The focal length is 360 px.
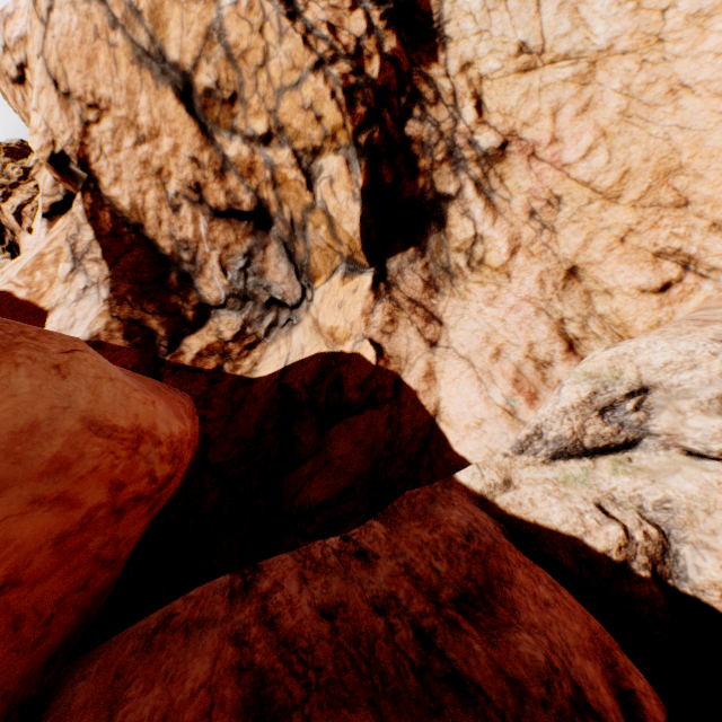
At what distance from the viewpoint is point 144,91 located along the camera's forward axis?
12367 millimetres

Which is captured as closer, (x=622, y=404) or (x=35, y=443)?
(x=35, y=443)

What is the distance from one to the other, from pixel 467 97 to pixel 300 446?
39.2ft

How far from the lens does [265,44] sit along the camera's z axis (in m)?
10.6

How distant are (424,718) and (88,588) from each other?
4.73 meters

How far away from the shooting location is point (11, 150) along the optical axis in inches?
1668

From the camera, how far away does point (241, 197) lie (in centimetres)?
1286

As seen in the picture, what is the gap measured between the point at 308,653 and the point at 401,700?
3.36ft

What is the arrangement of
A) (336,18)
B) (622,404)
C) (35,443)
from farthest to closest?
(336,18)
(622,404)
(35,443)

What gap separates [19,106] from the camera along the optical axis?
54.4 ft

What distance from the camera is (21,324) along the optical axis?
16.4ft

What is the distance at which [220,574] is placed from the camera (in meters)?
9.19

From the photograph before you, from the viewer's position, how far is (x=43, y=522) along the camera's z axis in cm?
419

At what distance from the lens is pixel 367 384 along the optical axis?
974 cm

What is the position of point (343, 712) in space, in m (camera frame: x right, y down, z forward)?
(-0.17, 3.37, 3.46)

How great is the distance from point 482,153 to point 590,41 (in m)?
4.71

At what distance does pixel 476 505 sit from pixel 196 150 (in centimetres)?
1403

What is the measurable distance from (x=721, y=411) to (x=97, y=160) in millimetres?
19703

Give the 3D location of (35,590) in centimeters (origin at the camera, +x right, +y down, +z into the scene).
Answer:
(-388, 274, 430)

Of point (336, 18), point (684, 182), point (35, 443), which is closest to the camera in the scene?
point (35, 443)

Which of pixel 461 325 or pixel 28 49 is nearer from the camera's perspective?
pixel 461 325

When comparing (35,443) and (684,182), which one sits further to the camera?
(684,182)

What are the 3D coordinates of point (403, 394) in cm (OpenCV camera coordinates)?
(108, 85, 924)
